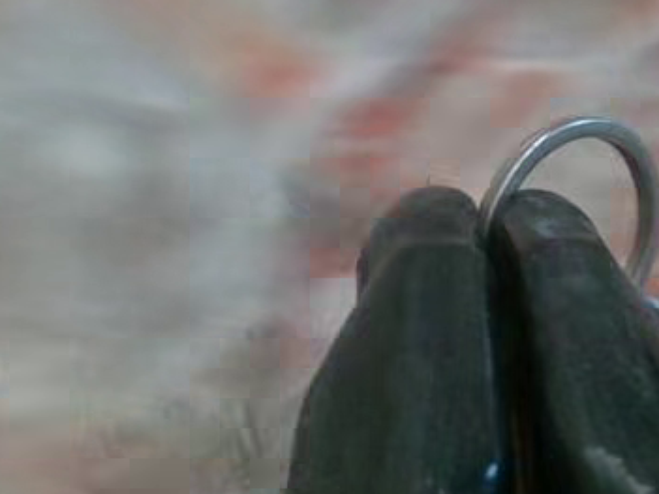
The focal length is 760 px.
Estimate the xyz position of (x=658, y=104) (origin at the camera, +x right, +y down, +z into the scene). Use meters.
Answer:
(0.112, -0.049, 0.244)

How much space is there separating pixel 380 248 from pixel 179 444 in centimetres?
23.9

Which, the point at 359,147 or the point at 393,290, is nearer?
the point at 393,290

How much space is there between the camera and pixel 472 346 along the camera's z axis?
6.2cm

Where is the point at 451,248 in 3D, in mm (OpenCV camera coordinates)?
(12, 0, 72)

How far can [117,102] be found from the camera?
212 mm

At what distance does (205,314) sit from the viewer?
0.863 feet

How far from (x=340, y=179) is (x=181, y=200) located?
0.159 ft

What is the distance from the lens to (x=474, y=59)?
8.74 inches

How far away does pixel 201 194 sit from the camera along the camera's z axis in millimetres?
234

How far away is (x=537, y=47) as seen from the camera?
0.733 feet

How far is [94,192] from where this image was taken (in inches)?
8.96

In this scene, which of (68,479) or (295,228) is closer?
(295,228)

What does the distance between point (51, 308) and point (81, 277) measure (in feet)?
0.050

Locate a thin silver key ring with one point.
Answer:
[590, 177]

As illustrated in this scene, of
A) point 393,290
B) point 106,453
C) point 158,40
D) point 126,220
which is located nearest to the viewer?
point 393,290

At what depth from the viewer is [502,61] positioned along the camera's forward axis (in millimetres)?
224

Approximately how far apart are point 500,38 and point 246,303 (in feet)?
0.397
